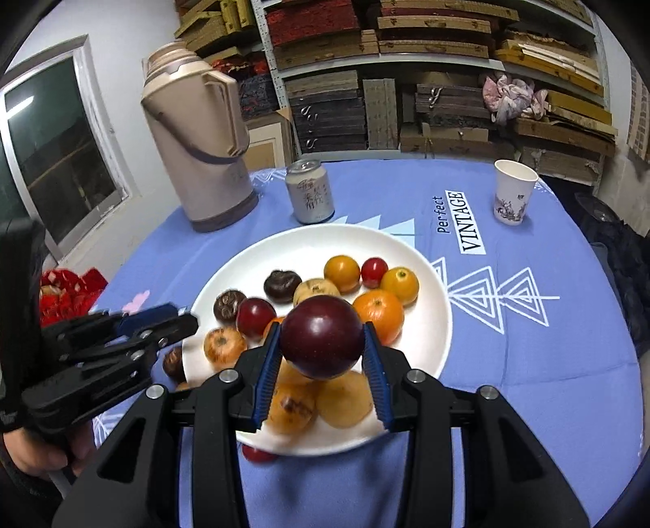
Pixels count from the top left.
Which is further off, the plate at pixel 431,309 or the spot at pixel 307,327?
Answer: The plate at pixel 431,309
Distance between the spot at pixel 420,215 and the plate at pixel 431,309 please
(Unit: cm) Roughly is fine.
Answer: Approx. 19 cm
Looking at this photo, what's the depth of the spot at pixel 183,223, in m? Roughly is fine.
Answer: Approx. 0.50 m
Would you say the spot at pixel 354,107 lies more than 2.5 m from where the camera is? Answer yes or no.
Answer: No
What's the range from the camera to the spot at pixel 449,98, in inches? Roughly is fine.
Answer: Approx. 34 in
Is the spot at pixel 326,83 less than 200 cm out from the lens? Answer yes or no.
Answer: Yes
